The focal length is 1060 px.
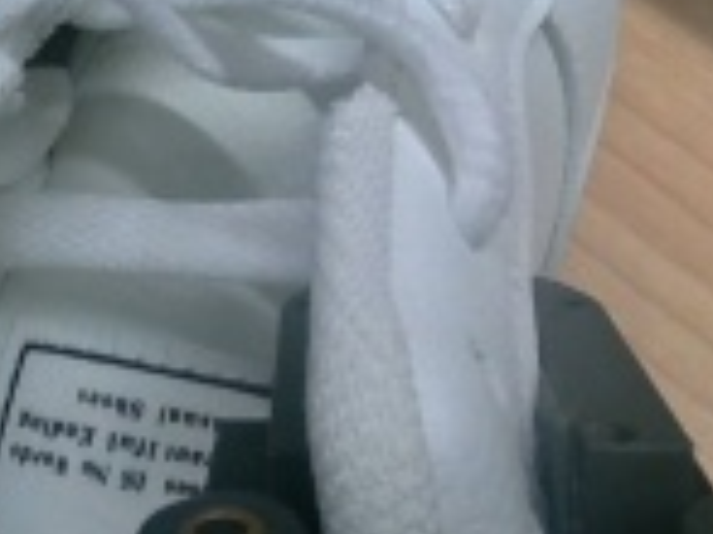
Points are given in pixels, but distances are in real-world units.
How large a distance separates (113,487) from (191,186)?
0.034 metres

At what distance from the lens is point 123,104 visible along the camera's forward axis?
118 millimetres

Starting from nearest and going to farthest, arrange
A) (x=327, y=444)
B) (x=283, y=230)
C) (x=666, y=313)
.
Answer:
(x=327, y=444), (x=283, y=230), (x=666, y=313)

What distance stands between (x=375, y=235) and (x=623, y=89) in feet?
0.428

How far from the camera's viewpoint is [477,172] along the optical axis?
0.319 feet

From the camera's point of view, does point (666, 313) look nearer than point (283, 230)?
No

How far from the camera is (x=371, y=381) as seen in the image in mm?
80

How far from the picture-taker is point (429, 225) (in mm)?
93

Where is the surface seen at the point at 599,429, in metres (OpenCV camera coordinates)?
(0.018, 0.012, 0.079)

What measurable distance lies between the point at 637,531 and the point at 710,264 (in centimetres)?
12.2

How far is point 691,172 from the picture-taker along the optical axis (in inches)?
7.78

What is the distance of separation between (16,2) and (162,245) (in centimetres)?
2.7

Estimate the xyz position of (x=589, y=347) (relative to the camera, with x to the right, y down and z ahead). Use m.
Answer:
(0.020, 0.007, 0.093)

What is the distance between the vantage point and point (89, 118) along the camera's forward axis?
0.119 m

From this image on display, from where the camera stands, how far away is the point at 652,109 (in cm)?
20.4

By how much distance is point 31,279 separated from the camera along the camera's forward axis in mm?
111

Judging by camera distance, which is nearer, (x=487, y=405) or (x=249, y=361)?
(x=487, y=405)
